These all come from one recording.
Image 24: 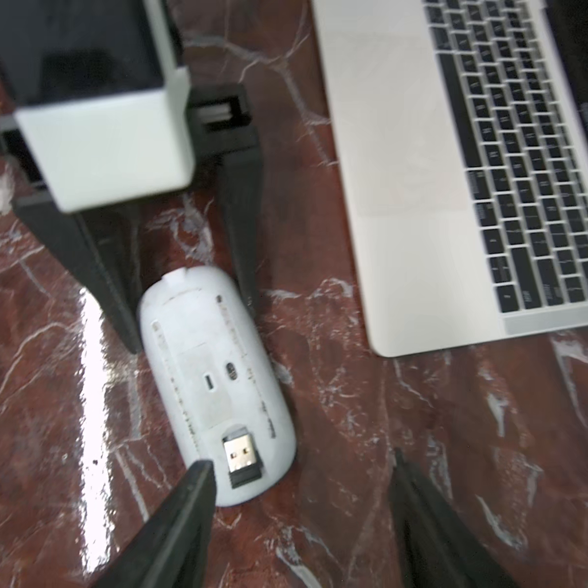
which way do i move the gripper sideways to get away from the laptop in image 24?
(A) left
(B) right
A
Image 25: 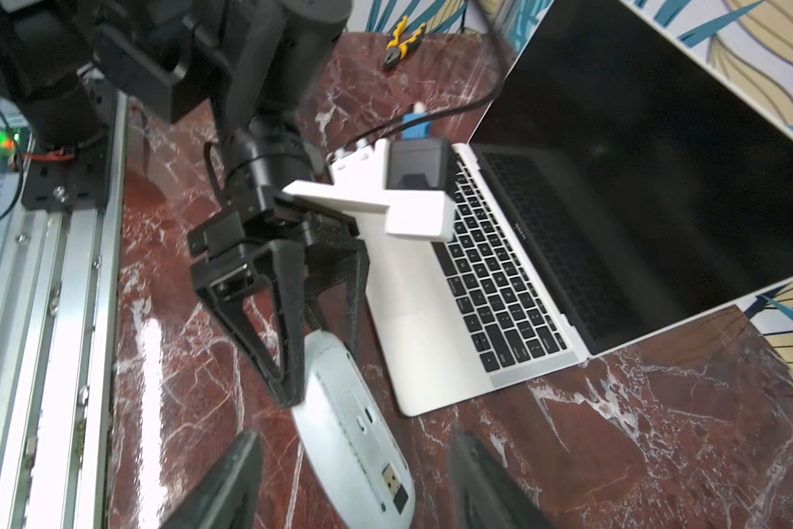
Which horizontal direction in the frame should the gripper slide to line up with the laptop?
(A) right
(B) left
A
